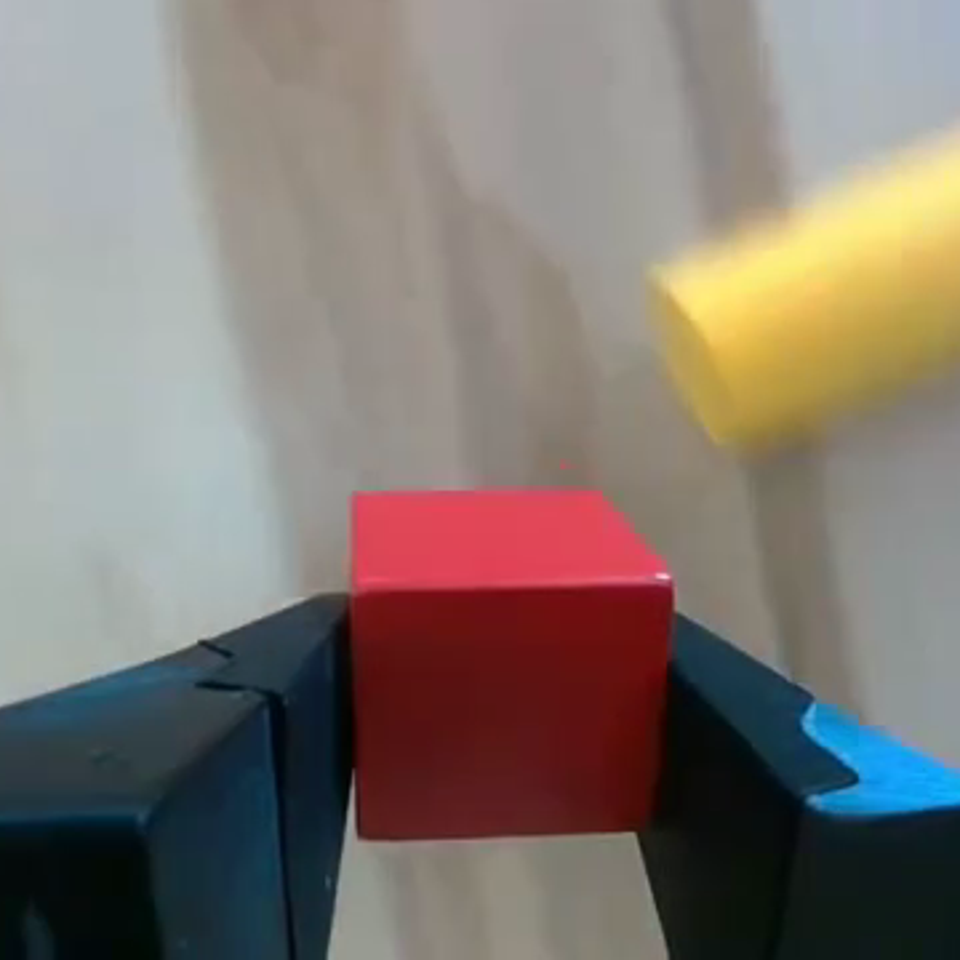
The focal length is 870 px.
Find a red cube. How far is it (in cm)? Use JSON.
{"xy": [502, 654], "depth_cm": 8.2}
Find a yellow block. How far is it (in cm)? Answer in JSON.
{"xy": [902, 268], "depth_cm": 12.4}
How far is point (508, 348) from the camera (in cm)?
15.7
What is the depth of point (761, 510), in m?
0.149
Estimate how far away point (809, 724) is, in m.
0.070
